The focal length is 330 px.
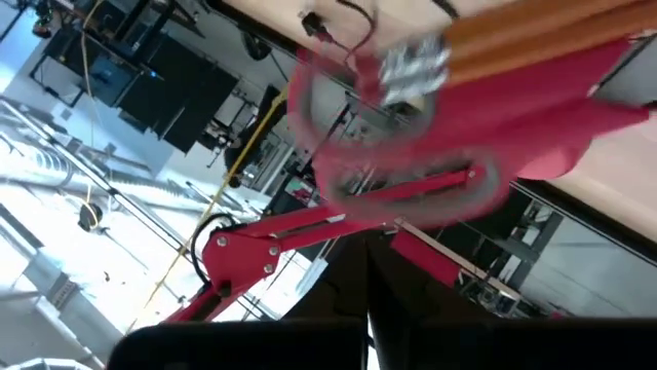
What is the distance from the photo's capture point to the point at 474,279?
2.503 m

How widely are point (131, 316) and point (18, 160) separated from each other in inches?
89.21

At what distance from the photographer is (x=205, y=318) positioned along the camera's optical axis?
0.759ft

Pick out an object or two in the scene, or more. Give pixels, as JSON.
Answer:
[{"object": "red-handled scissors", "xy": [412, 176]}]

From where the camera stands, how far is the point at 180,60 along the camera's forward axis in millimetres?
4463

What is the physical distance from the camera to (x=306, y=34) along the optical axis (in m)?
0.434

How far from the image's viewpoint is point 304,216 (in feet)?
0.842

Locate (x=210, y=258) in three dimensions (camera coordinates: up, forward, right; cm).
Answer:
(-4.8, 22.7, -8.2)

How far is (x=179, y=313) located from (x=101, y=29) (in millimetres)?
4811

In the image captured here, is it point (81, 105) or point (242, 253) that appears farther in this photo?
point (81, 105)

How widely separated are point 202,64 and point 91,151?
1.876 m

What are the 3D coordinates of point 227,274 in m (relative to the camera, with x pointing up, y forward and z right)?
(-0.061, 0.233, -0.073)

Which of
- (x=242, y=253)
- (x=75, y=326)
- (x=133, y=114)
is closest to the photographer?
(x=242, y=253)

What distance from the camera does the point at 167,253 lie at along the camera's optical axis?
4152 mm

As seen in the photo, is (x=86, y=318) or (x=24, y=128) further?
(x=24, y=128)

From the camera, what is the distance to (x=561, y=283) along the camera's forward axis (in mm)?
2627

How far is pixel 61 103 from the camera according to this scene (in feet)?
13.426

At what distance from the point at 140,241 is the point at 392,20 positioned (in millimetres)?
4583
